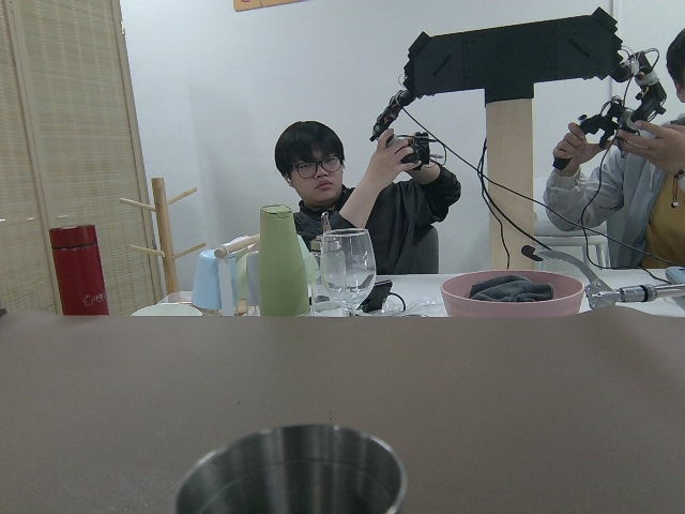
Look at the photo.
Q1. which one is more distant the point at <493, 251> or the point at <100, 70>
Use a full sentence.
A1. Comparing how far the point at <493, 251> and the point at <100, 70> are from the camera, the farther is the point at <100, 70>.

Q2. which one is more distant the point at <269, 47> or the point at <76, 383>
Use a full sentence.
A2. Comparing how far the point at <269, 47> and the point at <76, 383> are from the camera, the farther is the point at <269, 47>.

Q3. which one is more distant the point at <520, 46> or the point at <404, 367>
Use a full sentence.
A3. Comparing how far the point at <520, 46> and the point at <404, 367> are from the camera, the farther is the point at <520, 46>.

